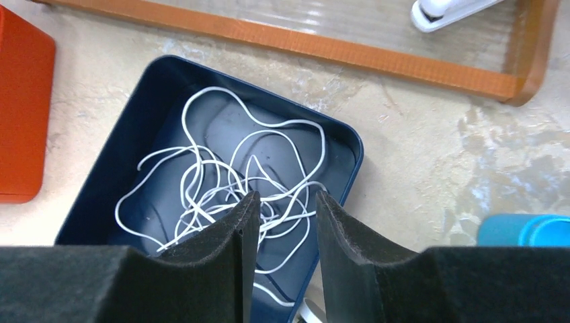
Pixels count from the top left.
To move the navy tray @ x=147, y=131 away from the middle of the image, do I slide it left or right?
left
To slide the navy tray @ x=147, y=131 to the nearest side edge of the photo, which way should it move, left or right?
left
